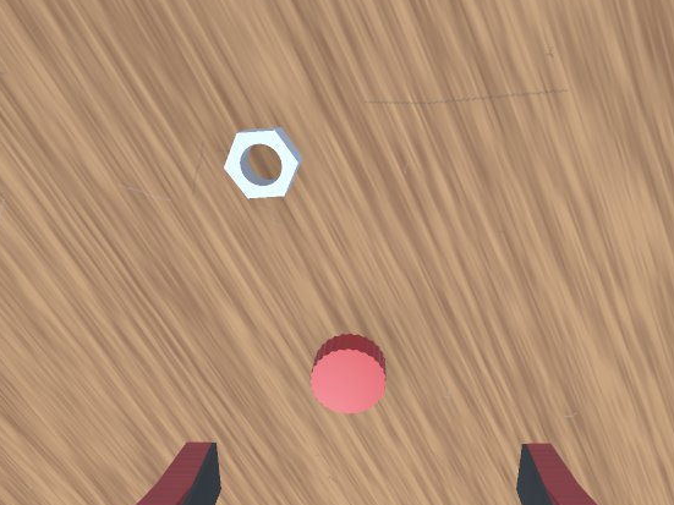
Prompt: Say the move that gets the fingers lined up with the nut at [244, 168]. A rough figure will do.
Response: Approximately 1 inch to the left and 3 inches up.

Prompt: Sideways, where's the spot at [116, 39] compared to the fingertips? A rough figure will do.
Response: 3 inches to the left, approximately.

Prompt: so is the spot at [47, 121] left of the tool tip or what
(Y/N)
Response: Y

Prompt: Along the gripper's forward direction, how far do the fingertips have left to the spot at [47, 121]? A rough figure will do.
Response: Roughly 2 inches ahead of the tips.

